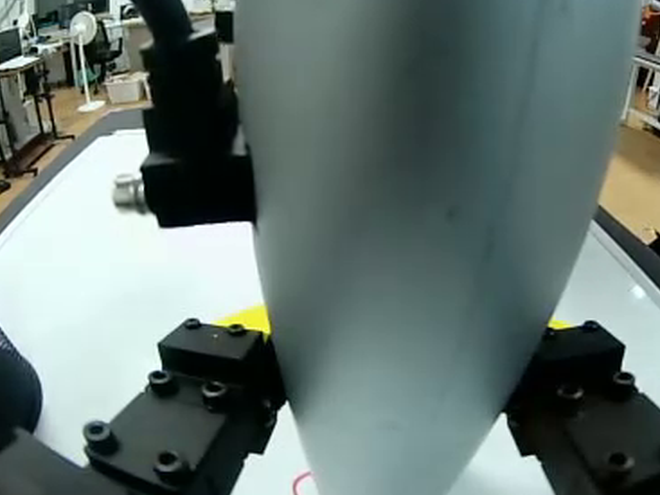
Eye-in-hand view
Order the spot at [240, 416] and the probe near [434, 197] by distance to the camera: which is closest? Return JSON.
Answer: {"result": "probe near [434, 197]"}
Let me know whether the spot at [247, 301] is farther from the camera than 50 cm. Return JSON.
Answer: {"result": false}
